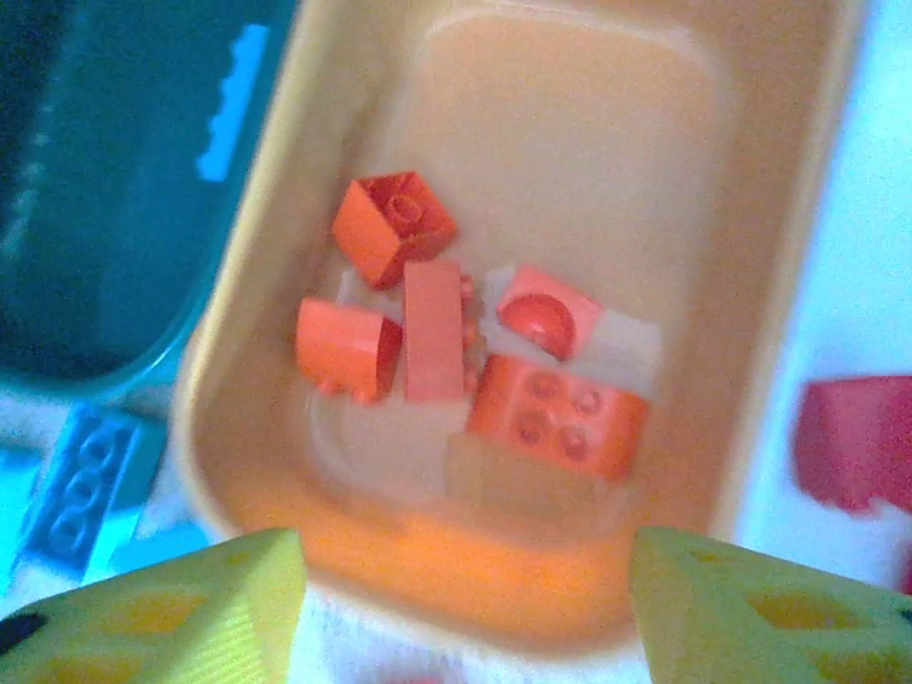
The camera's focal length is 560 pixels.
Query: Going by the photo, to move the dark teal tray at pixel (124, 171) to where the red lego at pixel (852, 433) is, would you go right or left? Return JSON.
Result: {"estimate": "right"}
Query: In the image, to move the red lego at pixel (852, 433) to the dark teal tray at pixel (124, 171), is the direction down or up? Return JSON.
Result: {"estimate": "up"}
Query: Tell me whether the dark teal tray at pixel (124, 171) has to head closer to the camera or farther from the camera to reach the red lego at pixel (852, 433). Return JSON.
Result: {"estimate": "closer"}
